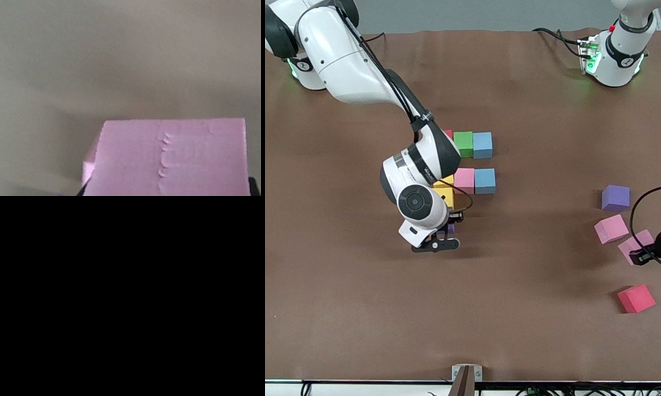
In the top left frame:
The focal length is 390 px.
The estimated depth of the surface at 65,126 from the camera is 33 cm.
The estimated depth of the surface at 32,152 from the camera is 35 cm.
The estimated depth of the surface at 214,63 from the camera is 29 cm.
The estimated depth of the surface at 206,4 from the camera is 28 cm.
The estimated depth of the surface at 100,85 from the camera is 31 cm.
